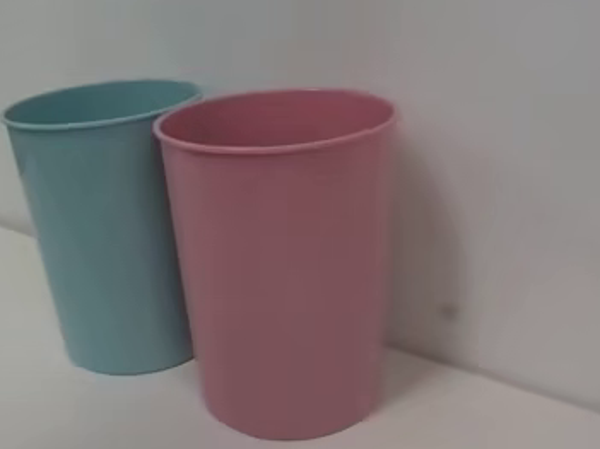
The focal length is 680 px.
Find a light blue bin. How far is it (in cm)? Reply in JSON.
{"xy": [94, 178], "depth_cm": 49.3}
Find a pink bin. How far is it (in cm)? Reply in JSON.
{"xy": [282, 231], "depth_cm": 40.9}
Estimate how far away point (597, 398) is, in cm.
49.3
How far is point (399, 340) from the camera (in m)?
0.582
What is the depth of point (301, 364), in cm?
46.0
